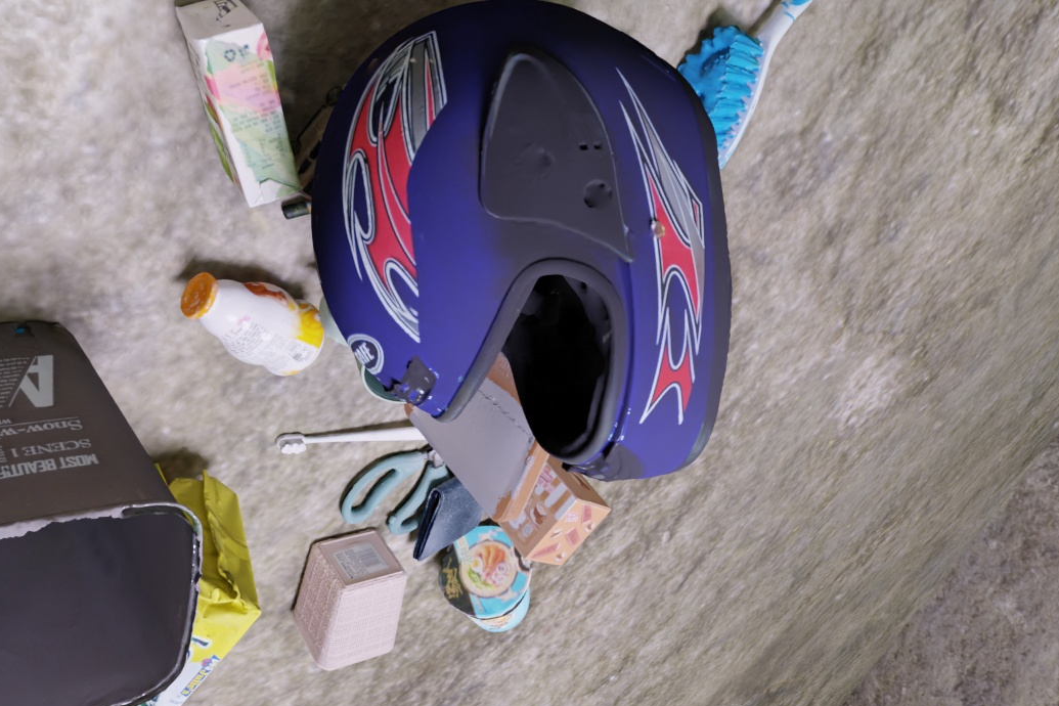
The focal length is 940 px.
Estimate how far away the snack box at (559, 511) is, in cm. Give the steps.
Edges: (584, 477), (518, 552)
Actual size across the view ~ 11.6 cm
Apparent size = sqrt((584 - 518)**2 + (552 - 477)**2) = 100 px
Distance from the camera = focal length * actual size / apparent size = 940 * 11.6 / 100 = 109.0 cm
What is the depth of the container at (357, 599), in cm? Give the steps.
Edges: (350, 532), (350, 664)
Actual size across the view ~ 14.0 cm
Apparent size = 664 - 532 = 132 px
Distance from the camera = focal length * actual size / apparent size = 940 * 14.0 / 132 = 99.7 cm
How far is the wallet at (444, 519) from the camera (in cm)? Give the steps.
Edges: (413, 556), (482, 507)
Actual size across the view ~ 9.4 cm
Apparent size = sqrt((482 - 413)**2 + (556 - 507)**2) = 85 px
Distance from the camera = focal length * actual size / apparent size = 940 * 9.4 / 85 = 104.0 cm
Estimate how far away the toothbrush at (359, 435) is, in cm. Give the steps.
Edges: (276, 445), (418, 430)
Actual size across the view ~ 13.6 cm
Apparent size = sqrt((418 - 276)**2 + (445 - 430)**2) = 143 px
Distance from the camera = focal length * actual size / apparent size = 940 * 13.6 / 143 = 89.4 cm
